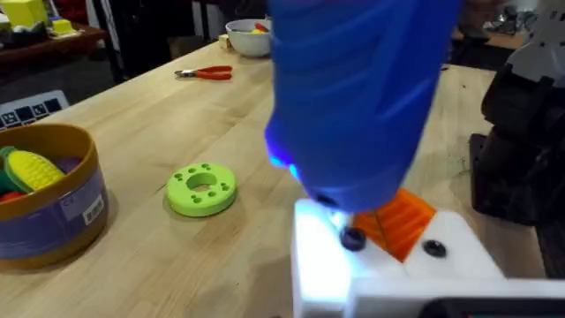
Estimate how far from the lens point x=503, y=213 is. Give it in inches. Somewhere near 15.5 inches.
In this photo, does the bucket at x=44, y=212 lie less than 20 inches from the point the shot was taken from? yes
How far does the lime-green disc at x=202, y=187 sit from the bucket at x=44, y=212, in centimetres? Best guess: 17.6 centimetres.
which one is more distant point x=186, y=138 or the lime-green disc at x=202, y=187 The more distant is point x=186, y=138.
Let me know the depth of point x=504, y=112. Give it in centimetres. It's 37.6 centimetres away.
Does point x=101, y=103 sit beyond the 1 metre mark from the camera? no
